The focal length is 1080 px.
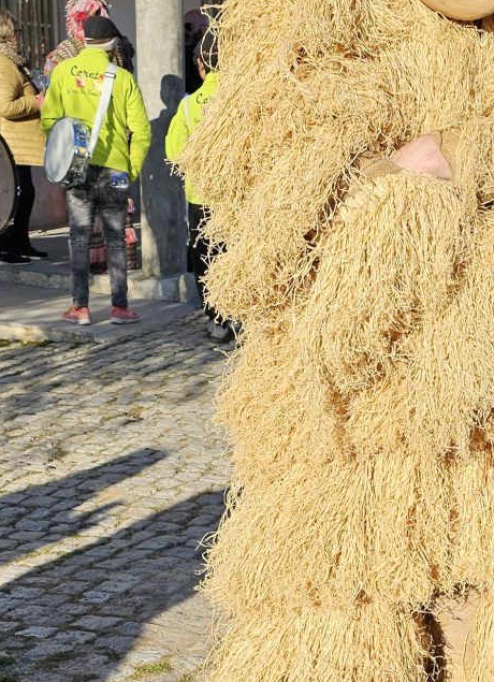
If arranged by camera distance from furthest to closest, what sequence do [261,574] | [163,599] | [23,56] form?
[23,56]
[163,599]
[261,574]

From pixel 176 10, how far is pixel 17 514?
5.07 metres

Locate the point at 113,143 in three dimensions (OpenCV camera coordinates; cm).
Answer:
(-92, -137, 749)

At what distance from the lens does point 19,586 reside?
4159mm

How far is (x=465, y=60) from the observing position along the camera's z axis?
82.8 inches

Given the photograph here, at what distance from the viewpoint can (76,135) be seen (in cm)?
738

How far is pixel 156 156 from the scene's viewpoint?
8852 millimetres

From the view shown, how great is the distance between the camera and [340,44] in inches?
80.1

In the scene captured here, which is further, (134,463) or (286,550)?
(134,463)

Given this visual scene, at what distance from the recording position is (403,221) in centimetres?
186

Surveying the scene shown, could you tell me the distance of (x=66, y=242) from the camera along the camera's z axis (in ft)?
39.0

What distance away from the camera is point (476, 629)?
2268mm

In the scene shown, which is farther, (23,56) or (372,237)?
(23,56)

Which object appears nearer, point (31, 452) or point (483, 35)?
point (483, 35)

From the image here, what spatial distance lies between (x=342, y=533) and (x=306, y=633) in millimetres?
219

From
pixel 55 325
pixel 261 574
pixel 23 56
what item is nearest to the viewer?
pixel 261 574

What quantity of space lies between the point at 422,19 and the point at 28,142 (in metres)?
8.03

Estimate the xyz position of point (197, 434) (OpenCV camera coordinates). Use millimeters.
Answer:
(-260, 495, 5885)

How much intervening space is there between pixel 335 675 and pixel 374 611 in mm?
139

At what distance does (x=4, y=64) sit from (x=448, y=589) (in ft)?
26.5

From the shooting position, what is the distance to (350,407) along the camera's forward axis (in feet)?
6.85

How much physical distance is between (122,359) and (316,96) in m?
5.59

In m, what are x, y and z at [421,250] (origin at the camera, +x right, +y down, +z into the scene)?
(0.31, -0.16, 1.86)
